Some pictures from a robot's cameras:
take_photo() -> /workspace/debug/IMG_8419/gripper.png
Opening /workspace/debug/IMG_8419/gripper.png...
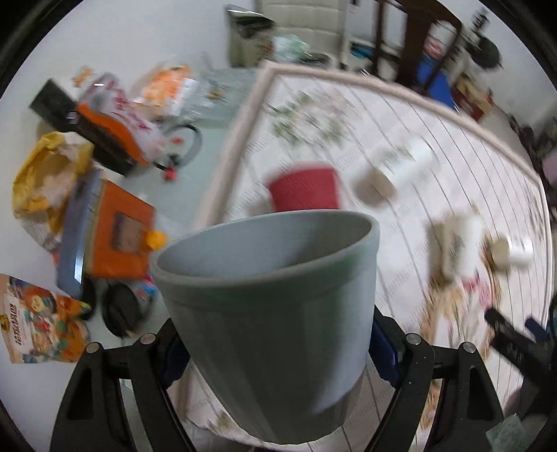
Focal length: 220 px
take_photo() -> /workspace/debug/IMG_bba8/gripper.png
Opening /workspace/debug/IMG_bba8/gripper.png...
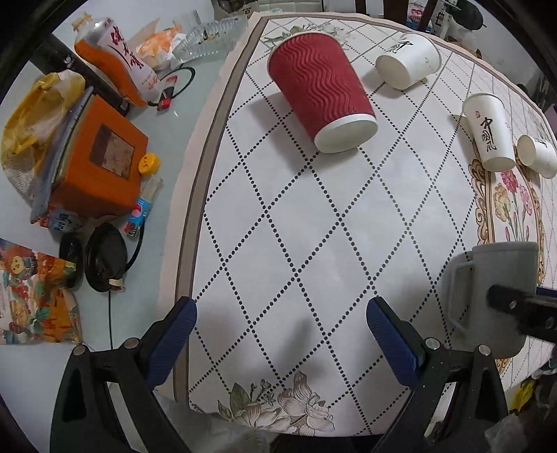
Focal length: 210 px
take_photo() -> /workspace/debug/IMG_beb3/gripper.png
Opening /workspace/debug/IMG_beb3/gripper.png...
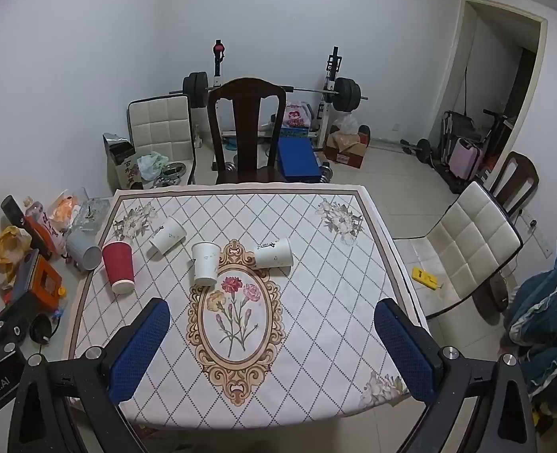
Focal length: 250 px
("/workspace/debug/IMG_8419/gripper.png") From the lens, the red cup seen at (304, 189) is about 20 cm away.
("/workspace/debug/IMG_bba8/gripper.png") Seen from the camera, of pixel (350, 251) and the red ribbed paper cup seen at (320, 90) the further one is pixel (350, 251).
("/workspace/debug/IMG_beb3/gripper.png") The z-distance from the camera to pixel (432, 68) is 199 cm.
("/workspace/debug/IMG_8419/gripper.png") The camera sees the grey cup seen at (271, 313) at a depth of 5 cm.
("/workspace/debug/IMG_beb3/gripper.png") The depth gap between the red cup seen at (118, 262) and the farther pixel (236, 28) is 112 cm.
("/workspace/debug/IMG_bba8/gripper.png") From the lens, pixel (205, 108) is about 24 cm away.
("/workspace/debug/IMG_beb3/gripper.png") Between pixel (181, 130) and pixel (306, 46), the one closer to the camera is pixel (181, 130).
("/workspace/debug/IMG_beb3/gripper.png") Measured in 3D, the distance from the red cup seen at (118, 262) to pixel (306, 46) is 232 cm.
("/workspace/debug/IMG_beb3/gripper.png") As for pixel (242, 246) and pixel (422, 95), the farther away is pixel (422, 95).
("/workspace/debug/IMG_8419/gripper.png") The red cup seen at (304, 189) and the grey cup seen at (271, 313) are 16 cm apart.
